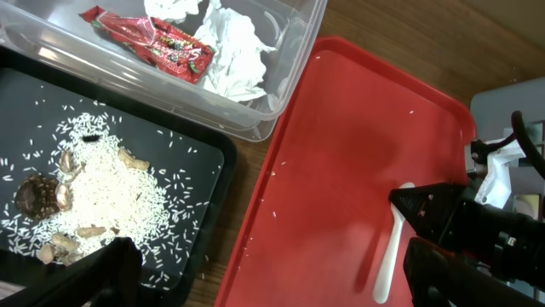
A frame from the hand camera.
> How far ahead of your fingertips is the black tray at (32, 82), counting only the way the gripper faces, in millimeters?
212 millimeters more.
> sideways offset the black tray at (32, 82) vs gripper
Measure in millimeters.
Should be 246 millimeters left.
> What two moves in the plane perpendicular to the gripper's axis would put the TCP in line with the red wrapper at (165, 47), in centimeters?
You'd move 11.7 centimeters left and 4.5 centimeters up.
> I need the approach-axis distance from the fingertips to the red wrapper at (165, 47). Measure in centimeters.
The red wrapper at (165, 47): 25.0 centimeters.
